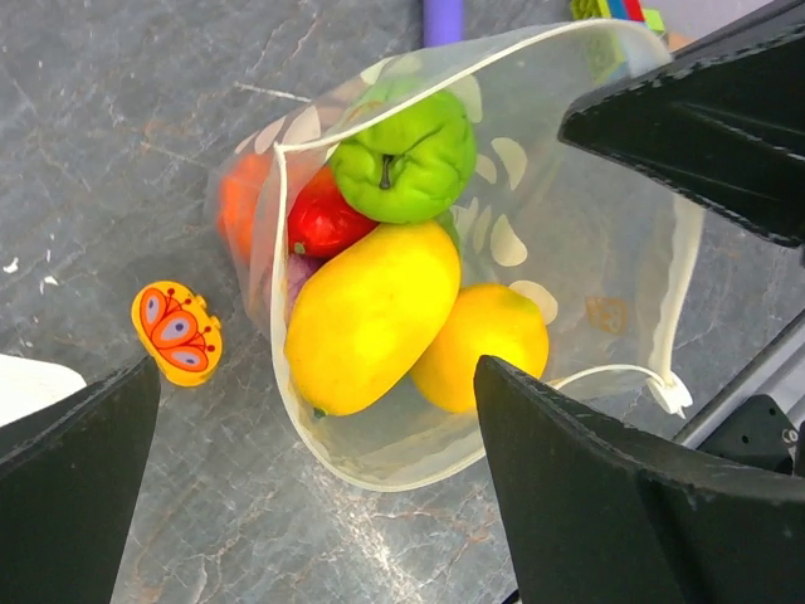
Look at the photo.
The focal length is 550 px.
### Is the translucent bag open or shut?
Open

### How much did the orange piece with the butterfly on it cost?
The photo doesn't show what it cost, so I can't tell.

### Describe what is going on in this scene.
A see-through bag with pale spots lies on a grey, marbled surface, holding green, red, yellow and orange items that look like fruit or vegetables. An orange piece with a butterfly picture lies to the left of the bag. Dark gripper parts reach into the view from the edges.

### left or right to line up w/ the point at (x=588, y=252)?
right

### Which of the yellow mango at (x=367, y=316) and the green pepper at (x=404, y=156) is closer to the fingertips?
the yellow mango

### How far ahead of the fingertips is the point at (x=326, y=220), measured along the gripper's pointing direction?
127mm

